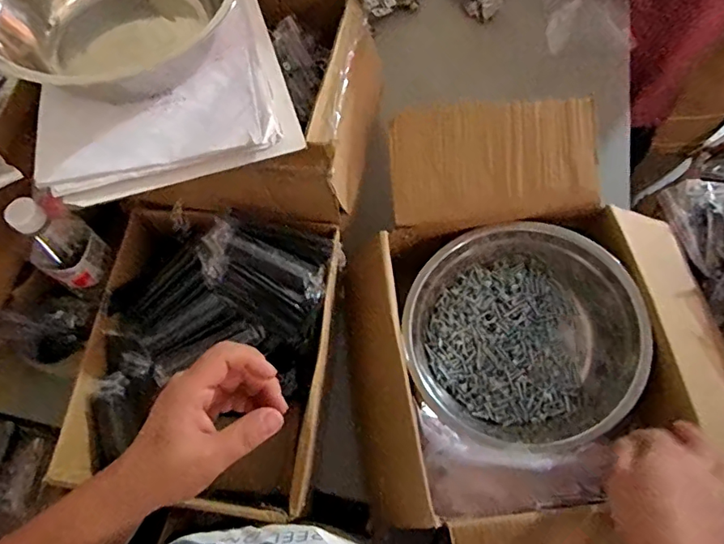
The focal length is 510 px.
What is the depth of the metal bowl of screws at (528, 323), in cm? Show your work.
Edges: (402, 337), (653, 337)
Actual span ≈ 29.6 cm
Apparent span = 653 − 402 = 251 px
Distance = focal length × actual span / apparent span = 510 × 29.6 / 251 = 60.1 cm
